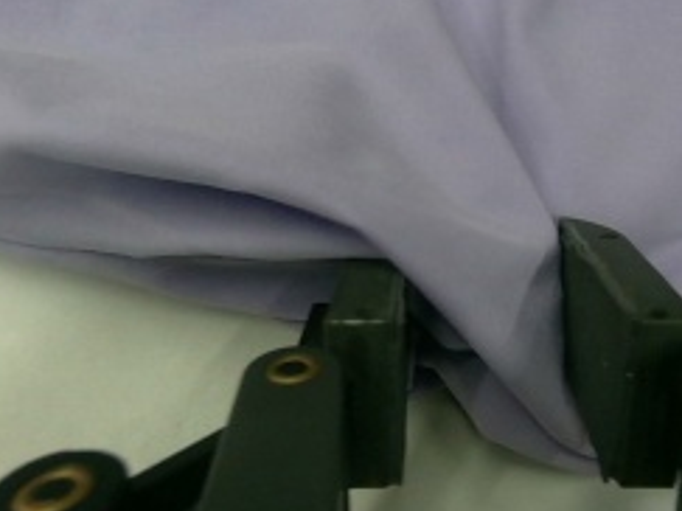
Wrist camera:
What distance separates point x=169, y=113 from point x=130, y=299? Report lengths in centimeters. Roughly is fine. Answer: about 3 centimeters
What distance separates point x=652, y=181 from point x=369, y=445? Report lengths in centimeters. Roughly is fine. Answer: about 7 centimeters
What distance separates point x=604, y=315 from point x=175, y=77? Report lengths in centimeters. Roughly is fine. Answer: about 8 centimeters
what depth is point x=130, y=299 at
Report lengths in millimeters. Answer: about 112 millimeters
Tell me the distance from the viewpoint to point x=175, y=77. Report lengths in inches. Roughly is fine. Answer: about 4 inches
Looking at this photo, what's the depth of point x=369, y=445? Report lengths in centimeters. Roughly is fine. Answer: about 8 centimeters
